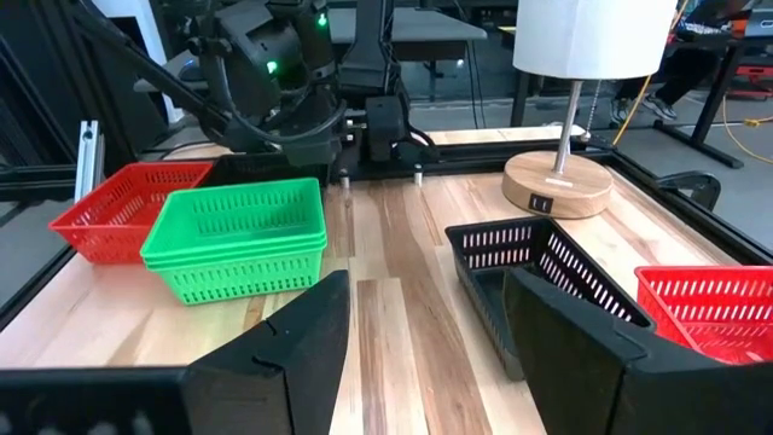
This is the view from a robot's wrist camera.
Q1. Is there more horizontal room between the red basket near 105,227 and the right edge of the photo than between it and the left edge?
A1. yes

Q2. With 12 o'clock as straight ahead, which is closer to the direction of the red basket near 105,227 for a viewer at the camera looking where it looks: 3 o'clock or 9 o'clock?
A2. 9 o'clock

